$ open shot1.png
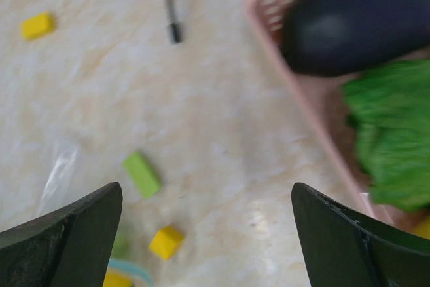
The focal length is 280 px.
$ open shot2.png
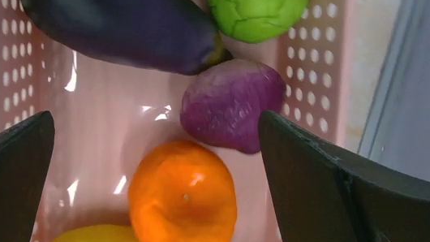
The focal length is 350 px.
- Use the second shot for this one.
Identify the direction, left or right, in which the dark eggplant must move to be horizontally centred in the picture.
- right
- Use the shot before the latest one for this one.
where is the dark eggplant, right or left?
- right
